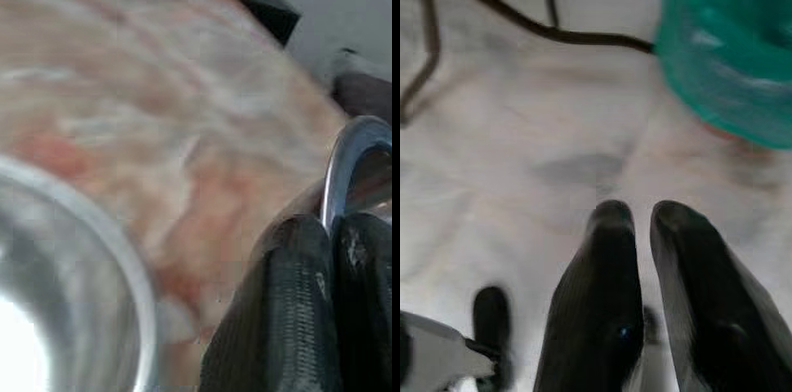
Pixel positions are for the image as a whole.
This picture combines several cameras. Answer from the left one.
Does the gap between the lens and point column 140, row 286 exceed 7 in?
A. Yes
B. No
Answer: A.
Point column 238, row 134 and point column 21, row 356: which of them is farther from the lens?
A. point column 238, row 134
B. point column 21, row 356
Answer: A.
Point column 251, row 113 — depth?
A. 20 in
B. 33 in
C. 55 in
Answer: A.
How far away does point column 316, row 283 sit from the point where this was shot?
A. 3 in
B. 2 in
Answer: A.
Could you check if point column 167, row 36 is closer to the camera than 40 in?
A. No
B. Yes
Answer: B.
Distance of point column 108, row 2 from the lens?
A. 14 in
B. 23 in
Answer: B.
